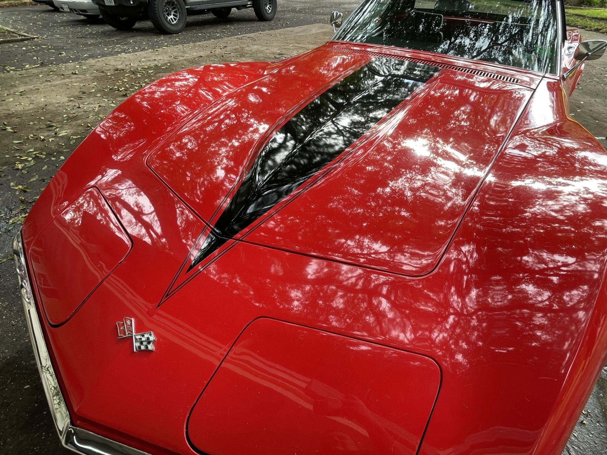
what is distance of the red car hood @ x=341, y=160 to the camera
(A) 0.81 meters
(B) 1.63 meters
(B)

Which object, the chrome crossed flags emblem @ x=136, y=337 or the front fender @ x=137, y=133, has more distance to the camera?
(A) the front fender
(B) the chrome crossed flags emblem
(A)

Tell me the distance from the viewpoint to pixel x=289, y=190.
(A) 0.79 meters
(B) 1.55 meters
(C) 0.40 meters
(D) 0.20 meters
(B)

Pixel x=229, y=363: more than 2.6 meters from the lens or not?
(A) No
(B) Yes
(A)

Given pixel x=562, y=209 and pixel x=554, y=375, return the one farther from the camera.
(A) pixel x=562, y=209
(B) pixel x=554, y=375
(A)

